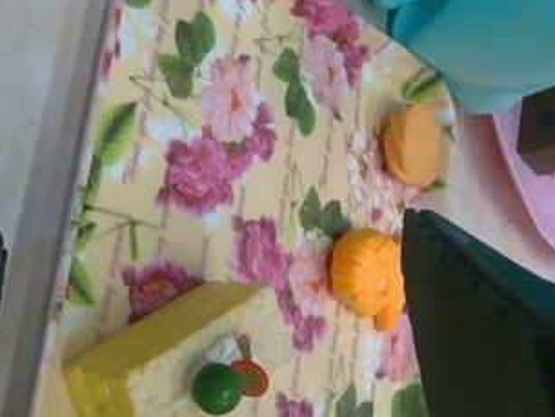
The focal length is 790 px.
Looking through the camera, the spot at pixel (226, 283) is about 10.7 in away.
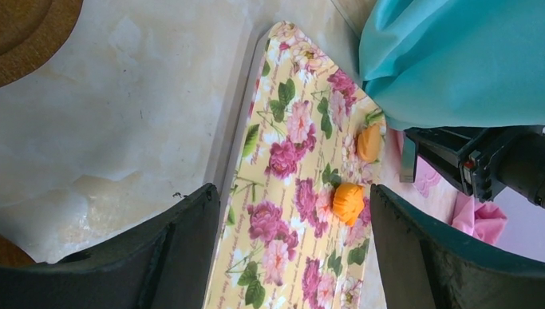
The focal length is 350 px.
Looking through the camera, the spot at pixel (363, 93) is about 13.1 in away.
